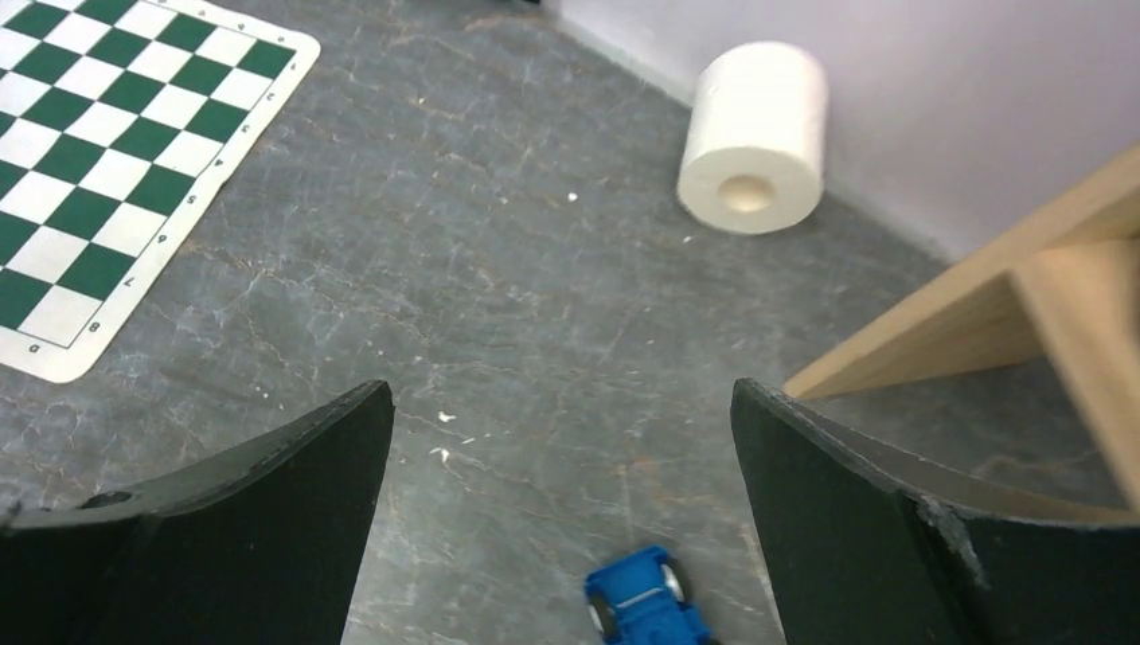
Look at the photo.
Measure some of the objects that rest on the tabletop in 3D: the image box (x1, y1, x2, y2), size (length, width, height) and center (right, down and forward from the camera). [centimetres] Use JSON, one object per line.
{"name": "white toilet paper roll", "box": [678, 42, 827, 234], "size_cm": [10.6, 9.7, 10.0], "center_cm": [13.4, -13.5, 44.7]}

